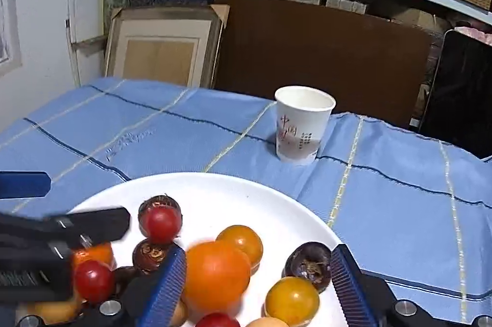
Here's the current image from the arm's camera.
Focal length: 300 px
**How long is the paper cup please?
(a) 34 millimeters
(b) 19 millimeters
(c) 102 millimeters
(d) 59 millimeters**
c

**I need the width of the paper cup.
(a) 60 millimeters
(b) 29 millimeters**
a

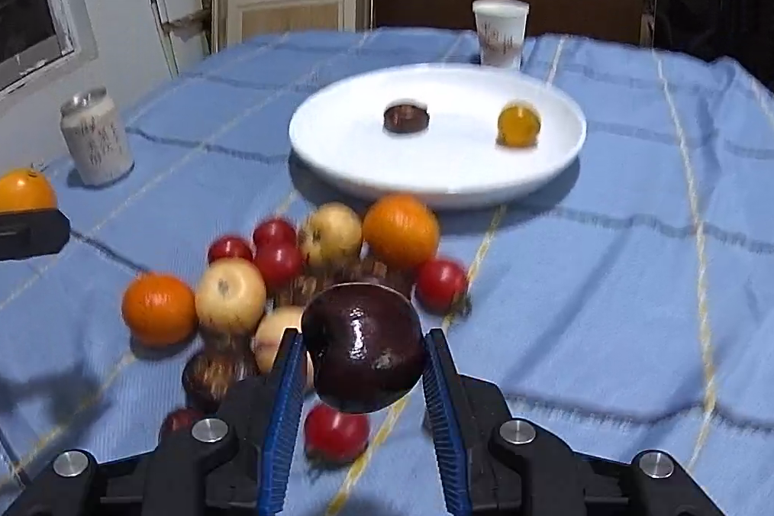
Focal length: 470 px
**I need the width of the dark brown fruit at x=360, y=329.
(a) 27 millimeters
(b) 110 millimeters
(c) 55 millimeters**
a

